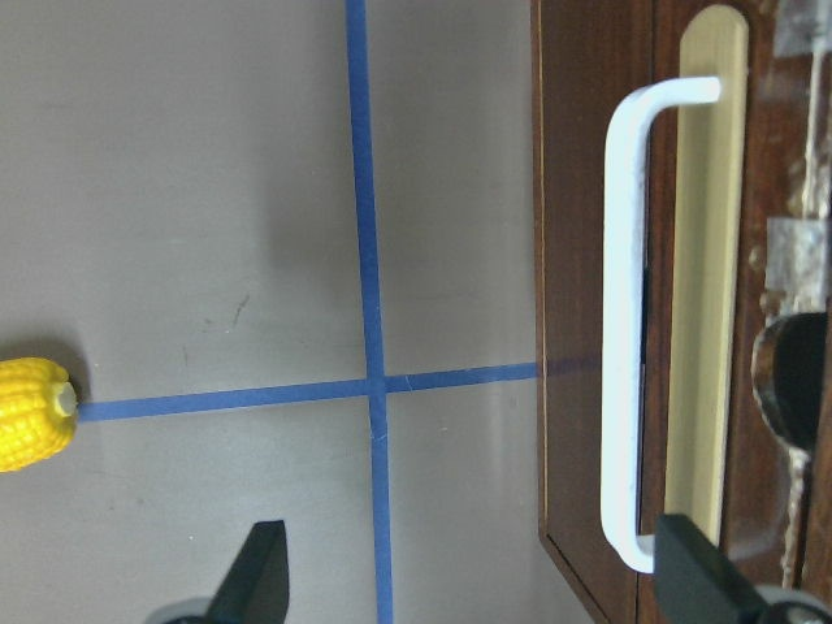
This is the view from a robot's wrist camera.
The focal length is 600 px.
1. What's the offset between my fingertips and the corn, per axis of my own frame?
18.3 centimeters left / 0.5 centimeters up / 10.9 centimeters forward
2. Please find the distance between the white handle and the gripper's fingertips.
12.5 centimeters
